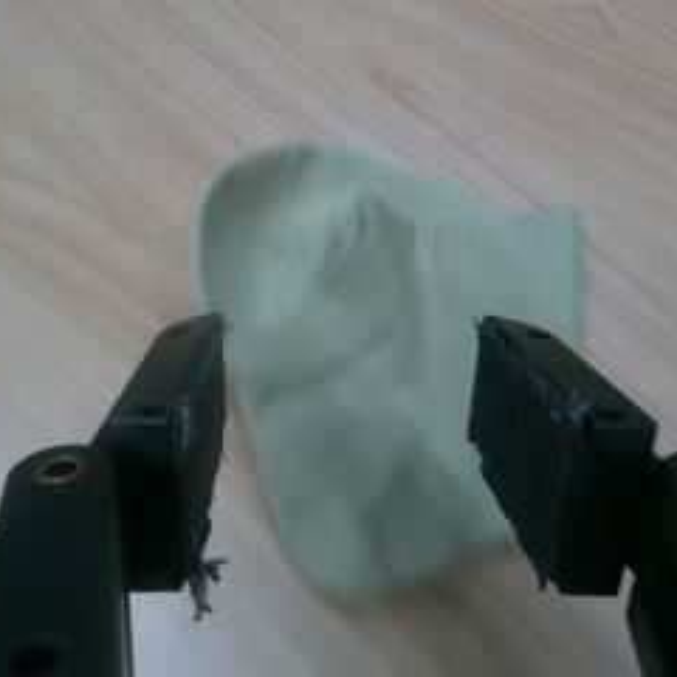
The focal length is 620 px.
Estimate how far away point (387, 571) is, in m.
0.14
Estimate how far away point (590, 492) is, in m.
0.07
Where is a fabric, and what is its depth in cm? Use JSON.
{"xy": [354, 258], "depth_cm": 16.7}
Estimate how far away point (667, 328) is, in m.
0.15
